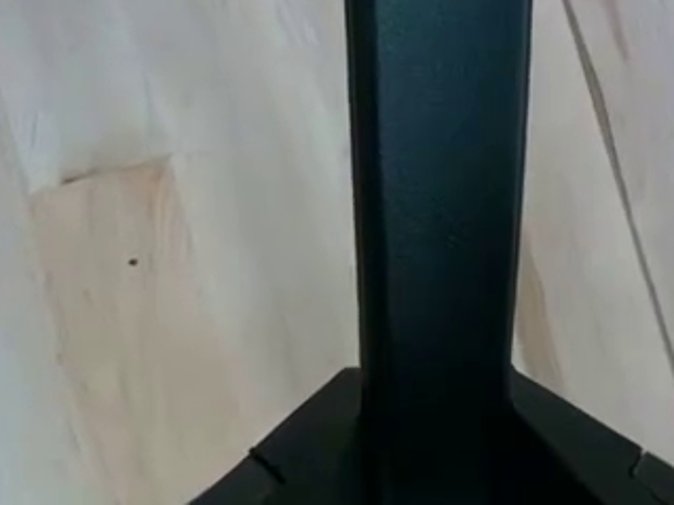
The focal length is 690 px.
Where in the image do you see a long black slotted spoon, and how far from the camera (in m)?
[429, 161], 0.071 m

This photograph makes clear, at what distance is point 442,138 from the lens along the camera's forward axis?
7.0cm

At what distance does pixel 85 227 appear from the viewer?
21.4 cm

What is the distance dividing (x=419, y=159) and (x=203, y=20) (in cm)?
16.7

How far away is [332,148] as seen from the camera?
214mm

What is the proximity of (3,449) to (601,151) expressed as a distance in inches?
8.01

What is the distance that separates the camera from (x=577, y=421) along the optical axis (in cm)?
8.1

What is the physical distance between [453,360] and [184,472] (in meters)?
0.152

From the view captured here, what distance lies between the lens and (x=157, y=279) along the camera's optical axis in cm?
21.2

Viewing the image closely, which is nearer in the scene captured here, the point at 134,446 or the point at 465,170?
the point at 465,170

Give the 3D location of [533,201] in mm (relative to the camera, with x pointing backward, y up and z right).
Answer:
(-211, 16, 61)

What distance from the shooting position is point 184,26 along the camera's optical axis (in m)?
0.218

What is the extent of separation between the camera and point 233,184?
0.700 ft

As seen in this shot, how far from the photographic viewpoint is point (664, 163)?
21.0 centimetres

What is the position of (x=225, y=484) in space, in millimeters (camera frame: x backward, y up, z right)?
(-68, -23, -11)

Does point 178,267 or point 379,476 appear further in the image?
point 178,267
